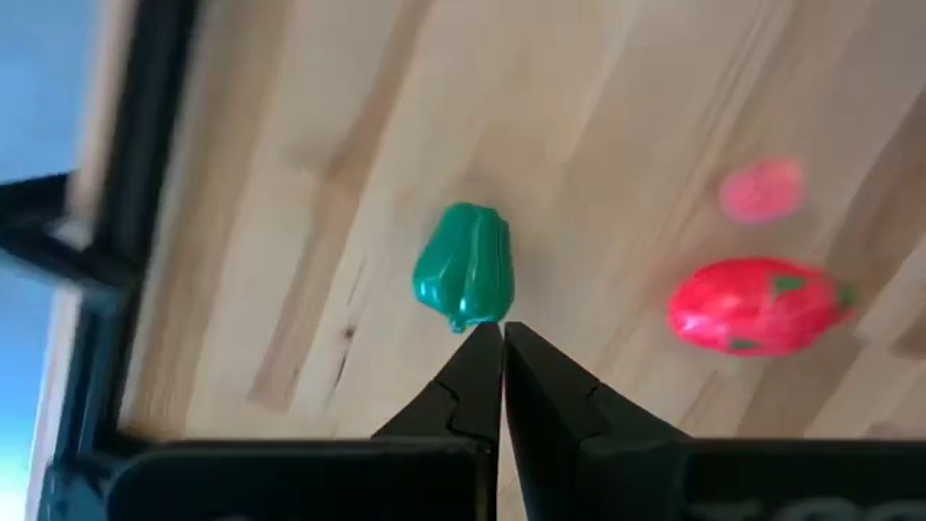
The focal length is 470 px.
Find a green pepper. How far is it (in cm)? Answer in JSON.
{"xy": [463, 282], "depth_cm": 20.5}
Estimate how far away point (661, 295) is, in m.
0.236
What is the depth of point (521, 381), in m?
0.084
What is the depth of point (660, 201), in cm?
21.9
